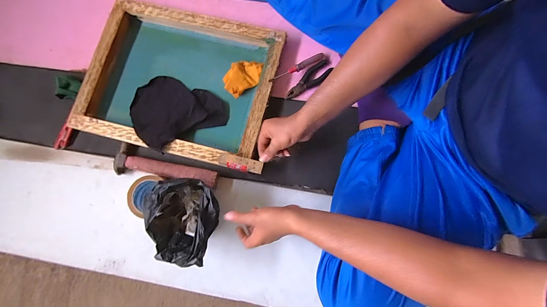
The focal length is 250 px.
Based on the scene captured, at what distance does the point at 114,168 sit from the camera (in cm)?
60.2

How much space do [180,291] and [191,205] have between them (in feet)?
0.734

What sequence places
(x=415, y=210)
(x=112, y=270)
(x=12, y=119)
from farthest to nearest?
(x=12, y=119) > (x=112, y=270) > (x=415, y=210)

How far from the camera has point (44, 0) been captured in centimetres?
67.8

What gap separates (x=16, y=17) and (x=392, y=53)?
96.8 centimetres

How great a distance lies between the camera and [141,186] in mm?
579

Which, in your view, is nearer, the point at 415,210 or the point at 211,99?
the point at 415,210

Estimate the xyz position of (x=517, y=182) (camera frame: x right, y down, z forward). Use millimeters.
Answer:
(306, 36, 309)

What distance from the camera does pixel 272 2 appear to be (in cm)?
66.0

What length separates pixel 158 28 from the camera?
67.9 centimetres

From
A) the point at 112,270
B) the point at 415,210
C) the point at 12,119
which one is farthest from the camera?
the point at 12,119

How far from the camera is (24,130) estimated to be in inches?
25.17

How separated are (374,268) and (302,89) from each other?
440mm

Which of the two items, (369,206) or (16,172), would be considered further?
(16,172)

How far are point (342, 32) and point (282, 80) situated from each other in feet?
0.609

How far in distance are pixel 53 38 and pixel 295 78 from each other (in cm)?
67.4

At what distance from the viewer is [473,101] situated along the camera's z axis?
37.3cm

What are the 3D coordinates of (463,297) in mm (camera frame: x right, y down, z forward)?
(222, 169, 289)

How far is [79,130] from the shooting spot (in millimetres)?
619

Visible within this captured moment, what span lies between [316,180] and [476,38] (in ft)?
1.284

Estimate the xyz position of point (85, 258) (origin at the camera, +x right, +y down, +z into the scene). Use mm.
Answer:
(-442, 248, 581)

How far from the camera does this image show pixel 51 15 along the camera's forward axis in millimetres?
685

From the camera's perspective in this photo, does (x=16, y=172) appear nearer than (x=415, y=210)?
No
